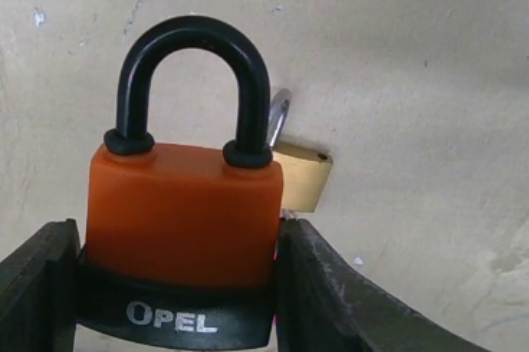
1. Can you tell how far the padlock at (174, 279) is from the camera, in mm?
131
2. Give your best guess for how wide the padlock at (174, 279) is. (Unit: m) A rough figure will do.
0.04
